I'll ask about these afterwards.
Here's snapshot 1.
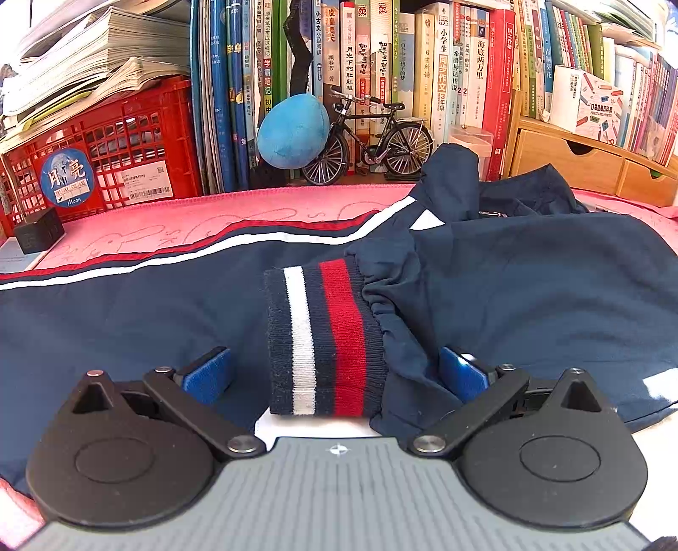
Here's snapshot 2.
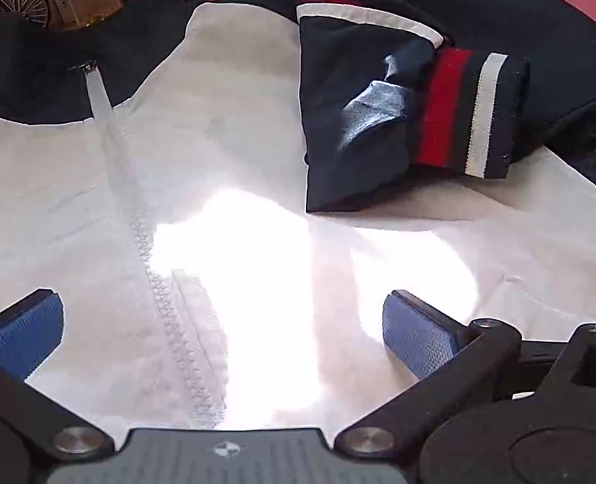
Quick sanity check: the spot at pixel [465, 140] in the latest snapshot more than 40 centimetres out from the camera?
no
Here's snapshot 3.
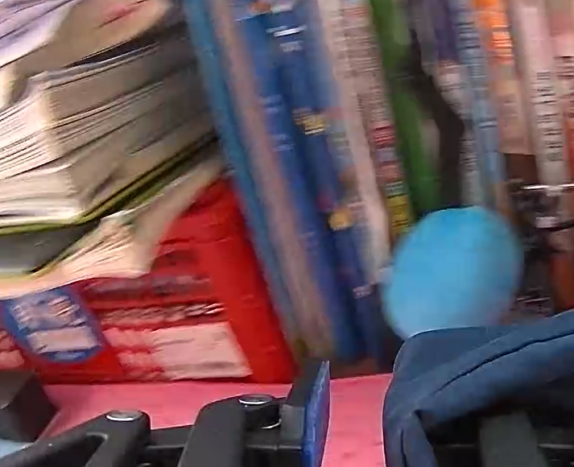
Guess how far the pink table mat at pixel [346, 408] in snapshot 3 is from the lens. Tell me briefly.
31.2 centimetres, roughly.
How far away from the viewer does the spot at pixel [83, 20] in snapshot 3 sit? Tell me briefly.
27.8 centimetres.
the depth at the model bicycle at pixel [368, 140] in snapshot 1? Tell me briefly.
Around 33.7 centimetres.
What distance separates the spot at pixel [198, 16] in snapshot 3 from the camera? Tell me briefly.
Depth: 28.4 centimetres.
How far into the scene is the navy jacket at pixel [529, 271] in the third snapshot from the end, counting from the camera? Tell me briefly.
Somewhere near 17.9 centimetres.
